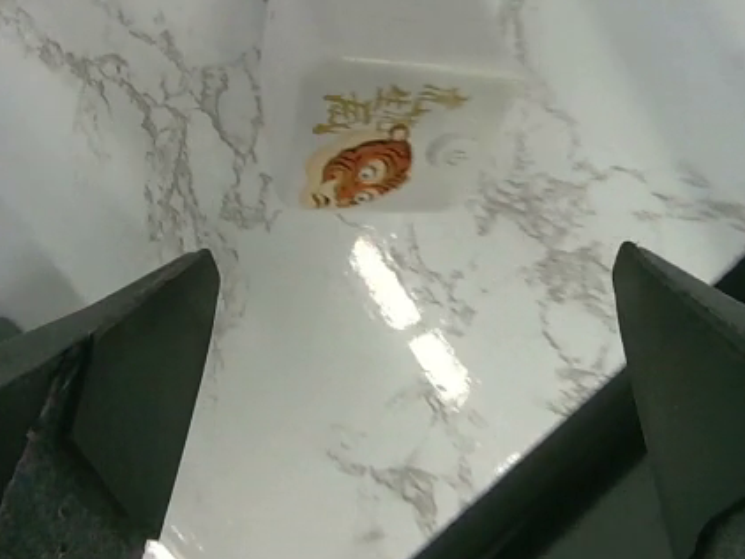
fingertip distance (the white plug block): 45 millimeters.
